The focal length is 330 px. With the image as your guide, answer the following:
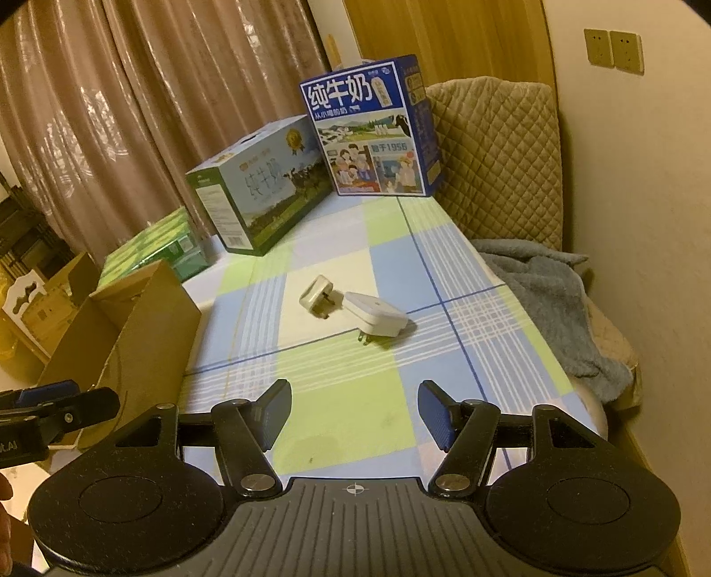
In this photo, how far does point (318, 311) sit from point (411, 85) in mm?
418

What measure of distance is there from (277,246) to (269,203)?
0.087 m

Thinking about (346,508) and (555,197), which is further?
(555,197)

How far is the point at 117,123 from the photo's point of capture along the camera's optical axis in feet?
3.647

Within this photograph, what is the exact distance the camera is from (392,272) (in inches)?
18.76

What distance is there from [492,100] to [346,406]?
0.692 metres

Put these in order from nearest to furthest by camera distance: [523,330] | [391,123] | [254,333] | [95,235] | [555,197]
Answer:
[523,330] < [254,333] < [391,123] < [555,197] < [95,235]

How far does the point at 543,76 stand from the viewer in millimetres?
586

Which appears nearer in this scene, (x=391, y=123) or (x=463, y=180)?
(x=391, y=123)

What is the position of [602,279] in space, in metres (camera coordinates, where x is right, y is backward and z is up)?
(0.686, -0.737, 0.079)

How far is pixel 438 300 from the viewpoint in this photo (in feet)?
1.351

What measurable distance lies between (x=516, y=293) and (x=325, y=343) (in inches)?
18.33

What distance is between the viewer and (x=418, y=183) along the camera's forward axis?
0.596 m

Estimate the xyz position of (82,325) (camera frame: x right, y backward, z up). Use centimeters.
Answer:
(-48.8, -44.7, -3.1)

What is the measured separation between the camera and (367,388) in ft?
1.138

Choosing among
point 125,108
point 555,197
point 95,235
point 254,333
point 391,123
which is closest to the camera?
point 254,333

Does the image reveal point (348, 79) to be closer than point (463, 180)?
Yes

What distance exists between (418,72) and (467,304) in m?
0.444

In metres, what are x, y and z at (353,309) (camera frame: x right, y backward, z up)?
(-0.002, -0.366, -0.002)

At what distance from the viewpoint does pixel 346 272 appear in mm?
507

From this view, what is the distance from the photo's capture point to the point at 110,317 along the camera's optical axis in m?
0.513

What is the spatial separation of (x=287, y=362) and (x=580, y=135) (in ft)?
2.803

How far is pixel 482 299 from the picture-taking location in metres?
0.389
